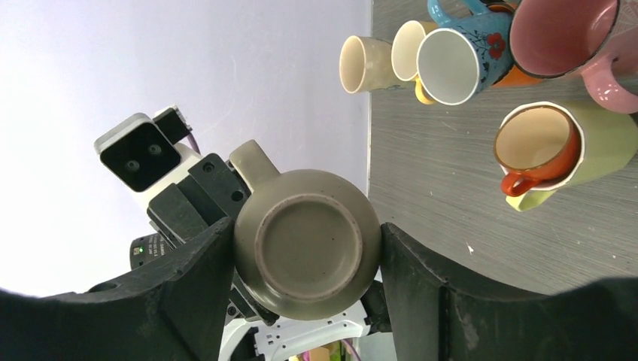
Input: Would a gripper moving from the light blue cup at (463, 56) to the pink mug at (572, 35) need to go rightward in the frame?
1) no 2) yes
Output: 2
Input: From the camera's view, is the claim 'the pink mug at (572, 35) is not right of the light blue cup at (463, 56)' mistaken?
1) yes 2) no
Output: 1
